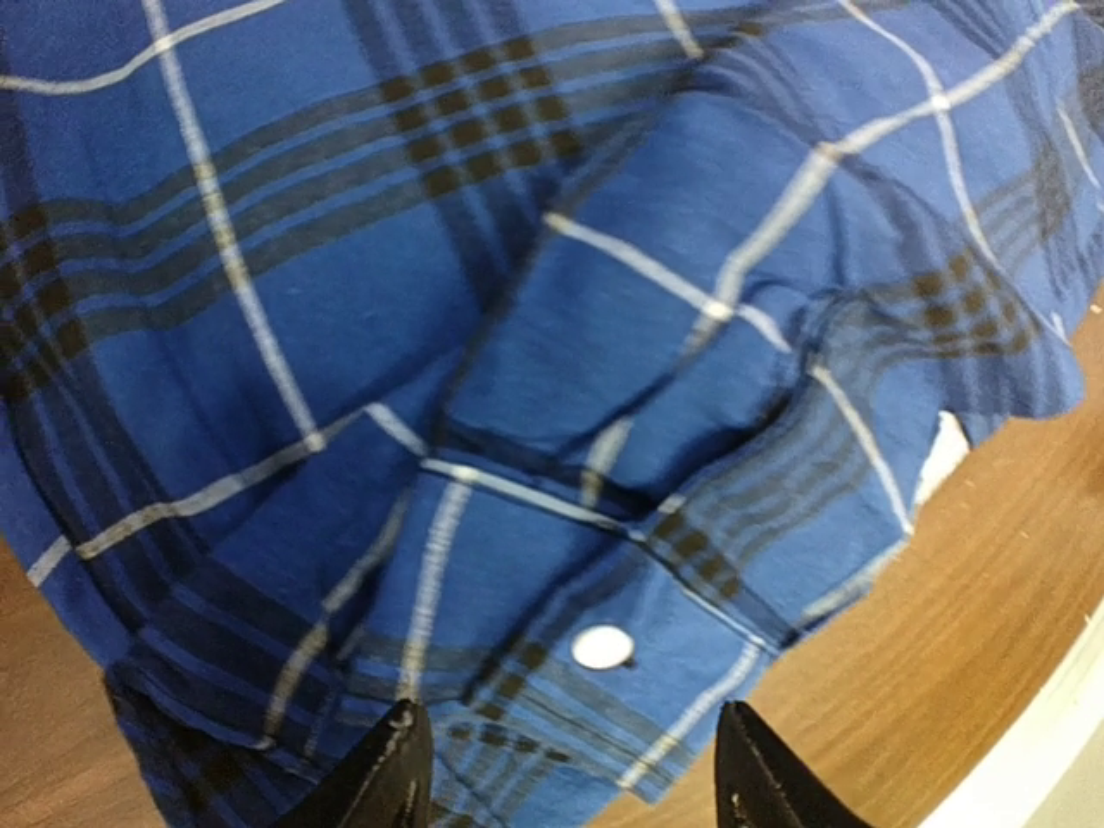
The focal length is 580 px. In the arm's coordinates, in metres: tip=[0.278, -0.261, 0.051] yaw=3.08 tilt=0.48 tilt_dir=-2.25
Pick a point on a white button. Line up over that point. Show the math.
White button: at (604, 647)
Going straight down, the gripper lands at: (539, 673)
Offset right in the image ~ 0.015 m
Offset up in the image ~ 0.005 m
Image right, in the arm's axes = (cos(yaw), sin(yaw)) = (cos(3.08), sin(3.08)) = (-0.998, 0.062)
Image up, in the arm's axes = (-sin(yaw), cos(yaw)) = (-0.062, -0.998)
Move = offset right * image right + offset up * image up = 0.015 * (-0.998, 0.062) + 0.005 * (-0.062, -0.998) = (-0.015, -0.004) m
Goal = tip + move = (0.278, -0.261) + (-0.015, -0.004) = (0.263, -0.265) m
Distance to move = sqrt((-0.015)**2 + (-0.004)**2) = 0.016 m
Already lined up (within 0.02 m)? 0.016 < 0.02, so yes
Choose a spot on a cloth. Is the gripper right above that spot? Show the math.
Cloth: at (451, 337)
Going straight down, the gripper lands at: (539, 673)
Offset right in the image ~ -0.016 m
Offset up in the image ~ 0.071 m
Image right, in the arm's axes = (cos(yaw), sin(yaw)) = (cos(3.08), sin(3.08)) = (-0.998, 0.062)
Image up, in the arm's axes = (-sin(yaw), cos(yaw)) = (-0.062, -0.998)
Move = offset right * image right + offset up * image up = -0.016 * (-0.998, 0.062) + 0.071 * (-0.062, -0.998) = (0.012, -0.072) m
Goal = tip + move = (0.278, -0.261) + (0.012, -0.072) = (0.290, -0.333) m
Distance to move = sqrt(0.012**2 + (-0.072)**2) = 0.073 m
Lined up (within 0.02 m)? 0.073 >= 0.02, so no
